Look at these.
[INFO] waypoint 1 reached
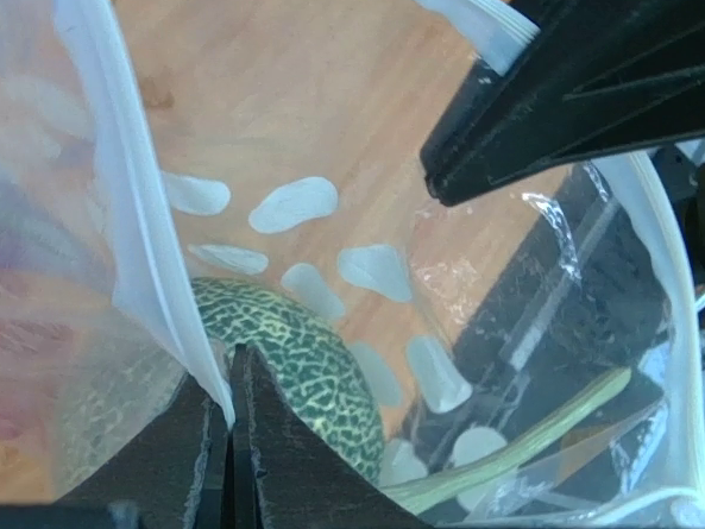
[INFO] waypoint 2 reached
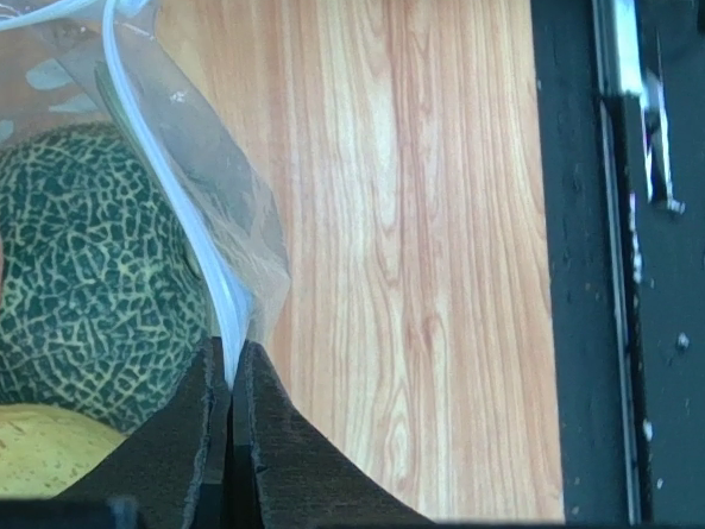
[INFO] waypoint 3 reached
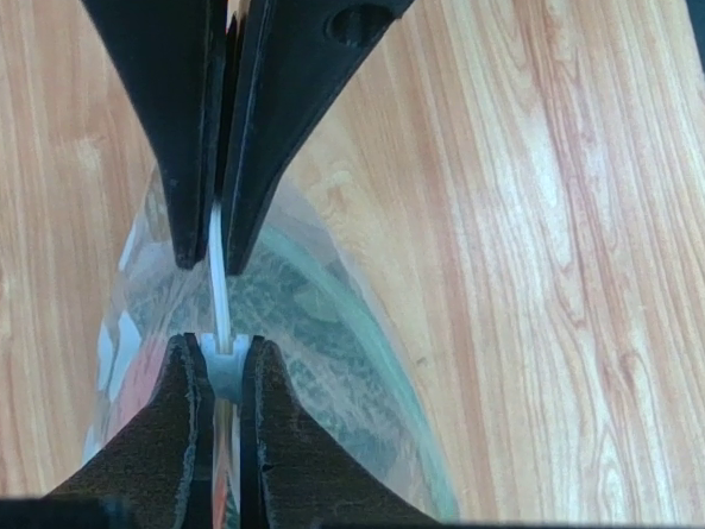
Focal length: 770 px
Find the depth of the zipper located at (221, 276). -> around 139 mm
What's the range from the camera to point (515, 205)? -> around 372 mm
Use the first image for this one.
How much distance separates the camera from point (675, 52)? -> around 173 mm
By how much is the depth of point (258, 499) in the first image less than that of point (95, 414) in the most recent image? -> 289 mm
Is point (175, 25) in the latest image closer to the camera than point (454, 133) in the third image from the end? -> yes
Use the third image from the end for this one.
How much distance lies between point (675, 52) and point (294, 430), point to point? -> around 124 mm
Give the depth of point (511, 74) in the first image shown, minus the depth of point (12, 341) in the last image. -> -210 mm
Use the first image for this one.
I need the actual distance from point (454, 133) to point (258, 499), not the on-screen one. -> around 130 mm
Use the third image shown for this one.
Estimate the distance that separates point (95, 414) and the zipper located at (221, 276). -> around 259 mm
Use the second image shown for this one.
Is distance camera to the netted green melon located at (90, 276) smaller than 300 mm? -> yes
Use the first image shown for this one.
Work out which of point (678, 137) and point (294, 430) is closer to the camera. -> point (294, 430)
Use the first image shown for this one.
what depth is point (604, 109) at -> around 184 mm
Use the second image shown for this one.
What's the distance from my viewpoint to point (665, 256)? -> around 388 mm
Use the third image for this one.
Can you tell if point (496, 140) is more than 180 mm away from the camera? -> yes
